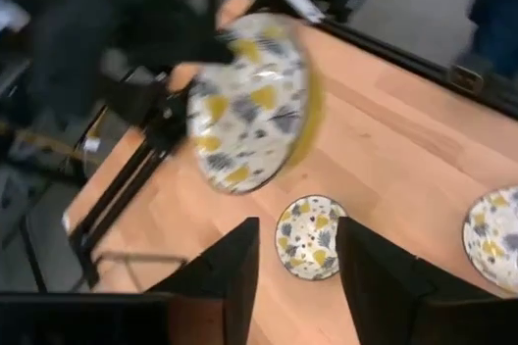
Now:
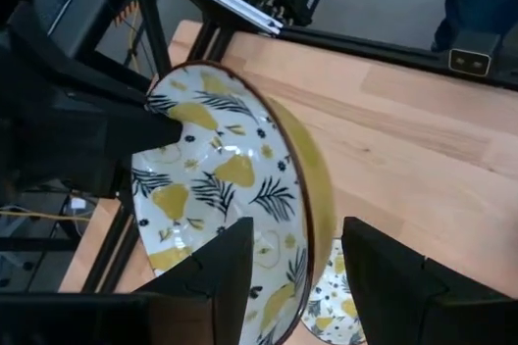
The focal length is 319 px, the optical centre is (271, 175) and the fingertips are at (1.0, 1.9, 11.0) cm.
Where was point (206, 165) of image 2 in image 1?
[245, 88]
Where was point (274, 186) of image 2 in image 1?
[286, 110]
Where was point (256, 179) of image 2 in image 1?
[276, 105]
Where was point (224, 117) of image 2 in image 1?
[267, 55]
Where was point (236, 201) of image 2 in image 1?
[260, 118]
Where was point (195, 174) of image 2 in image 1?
[237, 93]
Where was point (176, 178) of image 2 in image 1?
[224, 91]
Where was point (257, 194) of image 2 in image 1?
[274, 115]
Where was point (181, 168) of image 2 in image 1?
[228, 86]
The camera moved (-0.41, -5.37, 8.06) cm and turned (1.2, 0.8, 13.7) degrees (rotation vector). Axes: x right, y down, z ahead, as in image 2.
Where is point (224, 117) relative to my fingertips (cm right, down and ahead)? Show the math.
Same point in image 1: (267, 55)
Lens distortion: small
Corrected for the turn = (267, 55) rotated by (-1.2, -0.8, -13.7) degrees = (235, 67)
Parallax in y = 67 − 117 = -50 px
Pixels from centre = 67 − 175 = -108 px
Depth = (focal length × move down − pixels from centre × move ahead) ÷ parallax = (319 × (-5.37) − (-108) × 8.06) ÷ (-50) = (-1713.03 − (-870.48)) ÷ (-50) = -842.55 ÷ (-50) = 16.9 cm
Right of the camera = (x − centre x) × depth ÷ focal length = (224 − 271) × 16.9 ÷ 319 = -2.5 cm
Down from the camera = (y − centre y) × depth ÷ focal length = (117 − 175) × 16.9 ÷ 319 = -3.1 cm
Offset = (right, down, depth) − fingertips = (-2.5, -3.1, 16.9) − (1.0, 1.9, 11.0) = (-3.5, -5.0, 5.9) cm
Is that point where the fingertips would close? no
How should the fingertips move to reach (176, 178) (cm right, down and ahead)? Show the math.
Same point in image 1: (224, 91)
Lens distortion: small
Corrected for the turn = (224, 91) rotated by (-1.2, -0.8, -13.7) degrees = (202, 112)
Parallax in y = 112 − 178 = -66 px
Pixels from centre = 112 − 175 = -63 px
Depth = (focal length × move down − pixels from centre × move ahead) ÷ parallax = (319 × (-5.37) − (-63) × 8.06) ÷ (-66) = (-1713.03 − (-507.78)) ÷ (-66) = -1205.25 ÷ (-66) = 18.3 cm
Right of the camera = (x − centre x) × depth ÷ focal length = (176 − 271) × 18.3 ÷ 319 = -5.4 cm
Down from the camera = (y − centre y) × depth ÷ focal length = (178 − 175) × 18.3 ÷ 319 = 0.2 cm
Offset = (right, down, depth) − fingertips = (-5.4, 0.2, 18.3) − (1.0, 1.9, 11.0) = (-6.4, -1.7, 7.3) cm
Is that point where the fingertips would close? no
